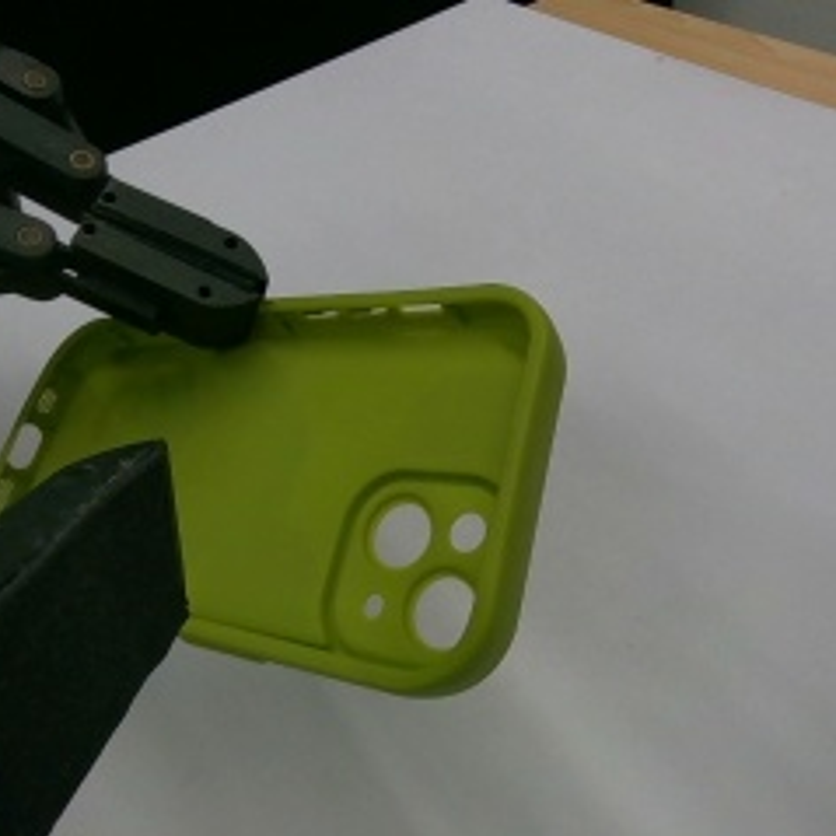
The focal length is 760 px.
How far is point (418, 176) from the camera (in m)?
0.435
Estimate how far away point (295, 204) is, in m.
0.434
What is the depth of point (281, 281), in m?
0.385
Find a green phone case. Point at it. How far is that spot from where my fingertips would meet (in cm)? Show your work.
Where the fingertips would meet: at (524, 463), depth ≈ 11.2 cm
Green phone case: at (355, 431), depth ≈ 15.9 cm
Ahead = object depth − fingertip depth = 15.9 − 11.2 = 4.7 cm
Right of the fingertips ≈ -3.2 cm
Down from the fingertips ≈ -0.4 cm
Straight-line distance = √(ahead² + right² + down²) = √(4.7² + (-3.2)² + (-0.4)²) = 5.7 cm
